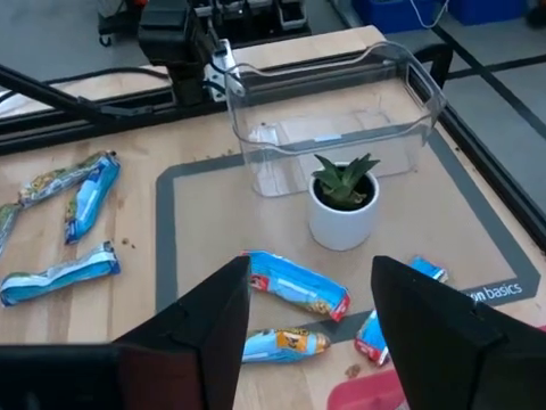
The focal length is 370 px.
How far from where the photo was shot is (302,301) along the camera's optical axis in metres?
0.379

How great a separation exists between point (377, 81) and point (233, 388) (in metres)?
0.636

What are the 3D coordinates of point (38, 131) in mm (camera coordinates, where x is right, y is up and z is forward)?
(-377, 118, 590)

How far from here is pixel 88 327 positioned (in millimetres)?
397

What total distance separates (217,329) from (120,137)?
0.587 metres

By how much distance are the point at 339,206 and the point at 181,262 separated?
197mm

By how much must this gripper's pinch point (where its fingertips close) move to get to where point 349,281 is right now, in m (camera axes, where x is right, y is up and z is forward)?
(0.074, -0.066, 0.300)

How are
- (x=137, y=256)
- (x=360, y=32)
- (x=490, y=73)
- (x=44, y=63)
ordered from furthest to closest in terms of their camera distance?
(x=44, y=63), (x=490, y=73), (x=360, y=32), (x=137, y=256)

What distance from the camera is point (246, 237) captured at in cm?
45.6

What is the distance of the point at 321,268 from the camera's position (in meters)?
0.422

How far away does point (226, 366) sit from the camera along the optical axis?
0.074 meters

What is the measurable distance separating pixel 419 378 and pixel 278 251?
363 mm

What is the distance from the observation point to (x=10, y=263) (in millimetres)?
454

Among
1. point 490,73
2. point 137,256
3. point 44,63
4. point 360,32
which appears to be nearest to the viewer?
point 137,256

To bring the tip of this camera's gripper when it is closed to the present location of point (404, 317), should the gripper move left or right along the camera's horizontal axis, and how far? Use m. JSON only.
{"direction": "right", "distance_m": 0.019}

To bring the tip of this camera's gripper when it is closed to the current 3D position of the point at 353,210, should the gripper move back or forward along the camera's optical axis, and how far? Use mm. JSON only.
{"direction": "forward", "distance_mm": 288}

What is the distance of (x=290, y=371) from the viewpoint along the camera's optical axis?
13.99 inches

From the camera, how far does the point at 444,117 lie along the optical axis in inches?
21.67

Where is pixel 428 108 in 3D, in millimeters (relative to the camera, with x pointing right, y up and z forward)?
(193, 119, 455)

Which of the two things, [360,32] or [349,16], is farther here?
[349,16]

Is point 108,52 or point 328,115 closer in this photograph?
point 328,115

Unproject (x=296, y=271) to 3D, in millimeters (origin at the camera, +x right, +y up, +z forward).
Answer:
(25, -71, 392)

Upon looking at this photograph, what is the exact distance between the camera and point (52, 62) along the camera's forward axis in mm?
2335

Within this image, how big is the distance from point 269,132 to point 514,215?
352 millimetres

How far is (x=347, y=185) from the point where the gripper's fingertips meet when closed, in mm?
297

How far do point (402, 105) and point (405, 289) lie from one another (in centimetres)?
56.9
